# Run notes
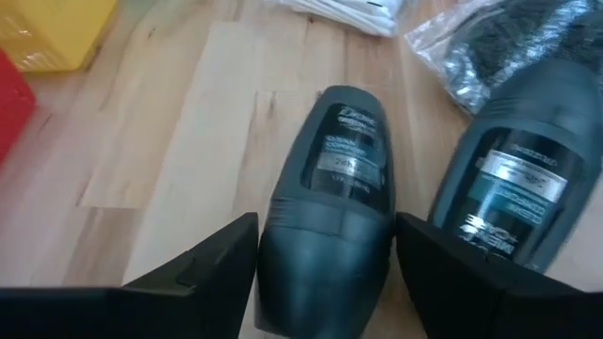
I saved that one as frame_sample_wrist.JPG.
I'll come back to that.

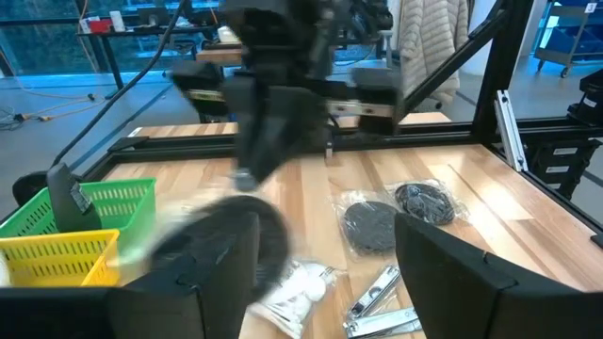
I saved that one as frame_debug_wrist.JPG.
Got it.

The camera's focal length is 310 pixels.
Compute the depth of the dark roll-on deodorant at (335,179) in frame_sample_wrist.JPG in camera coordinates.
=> Estimated at 10.6 centimeters.
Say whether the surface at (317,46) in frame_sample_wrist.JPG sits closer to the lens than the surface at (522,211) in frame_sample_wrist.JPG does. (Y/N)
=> N
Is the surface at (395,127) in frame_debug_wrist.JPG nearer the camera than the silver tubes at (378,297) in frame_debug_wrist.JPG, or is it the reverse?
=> The surface at (395,127) in frame_debug_wrist.JPG is nearer the lens.
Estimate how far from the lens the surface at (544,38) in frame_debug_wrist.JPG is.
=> Looks like 402.3 centimeters.
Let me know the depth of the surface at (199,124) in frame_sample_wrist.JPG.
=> The depth is 17.4 centimeters.
